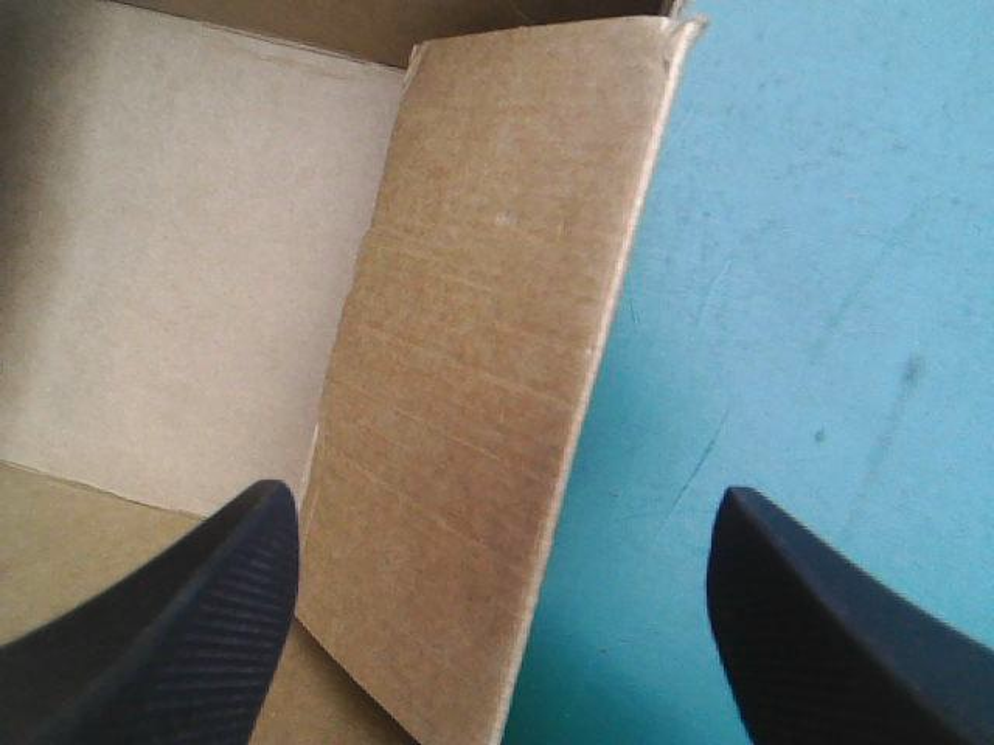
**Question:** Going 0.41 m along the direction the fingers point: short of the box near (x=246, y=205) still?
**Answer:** no

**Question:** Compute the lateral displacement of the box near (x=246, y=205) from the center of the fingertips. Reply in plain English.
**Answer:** Centering the tool tip on the box near (x=246, y=205) calls for a sideways translation of 3.6 in left.

